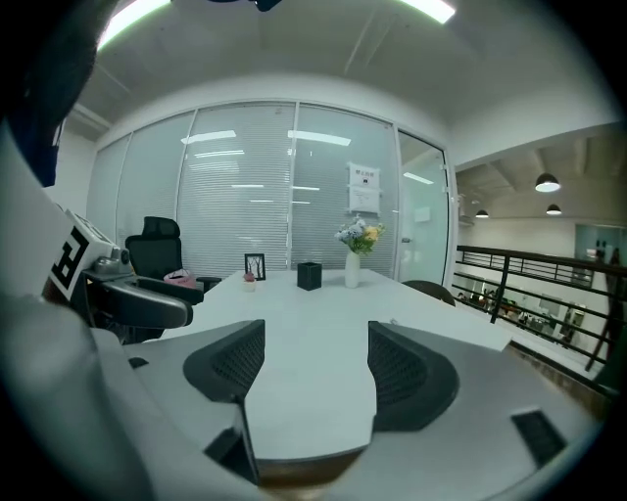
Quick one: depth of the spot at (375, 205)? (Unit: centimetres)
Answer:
133.6 cm
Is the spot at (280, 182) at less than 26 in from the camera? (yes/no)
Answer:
no
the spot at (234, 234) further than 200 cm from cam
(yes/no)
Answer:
no
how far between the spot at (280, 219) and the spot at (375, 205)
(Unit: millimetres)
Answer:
896 mm
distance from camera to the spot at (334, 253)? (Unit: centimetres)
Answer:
131.9 cm
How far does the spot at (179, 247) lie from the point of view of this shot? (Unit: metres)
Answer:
1.042 m
